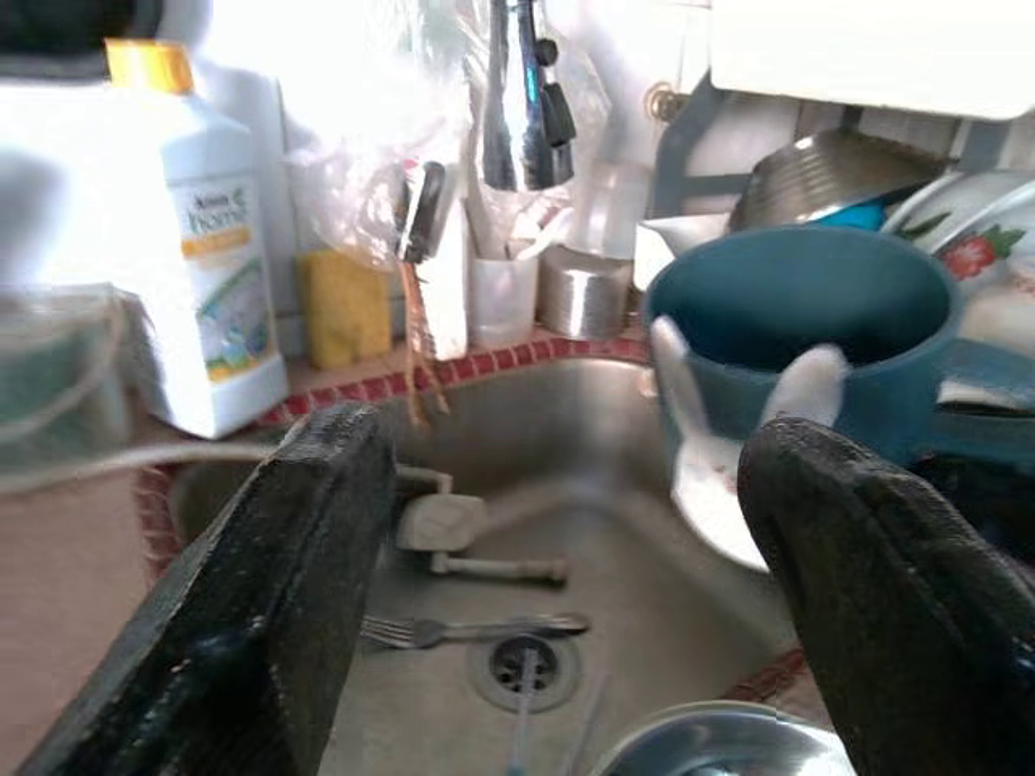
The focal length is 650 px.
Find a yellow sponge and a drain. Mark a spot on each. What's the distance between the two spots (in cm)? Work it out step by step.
Yellow sponge: pixel (343, 295), depth ≈ 50.6 cm
Drain: pixel (494, 663), depth ≈ 47.8 cm
Gap across the image ≈ 30.1 cm
Depth gap = 50.6 − 47.8 = 2.8 cm
Distance = √(gap across the image² + depth gap²) = √(30.1² + 2.8²) = 30.2 cm
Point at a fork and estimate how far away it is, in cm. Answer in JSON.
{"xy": [400, 634], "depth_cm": 48.9}
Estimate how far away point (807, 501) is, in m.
0.083
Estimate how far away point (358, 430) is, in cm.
8.9
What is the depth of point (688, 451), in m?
0.212
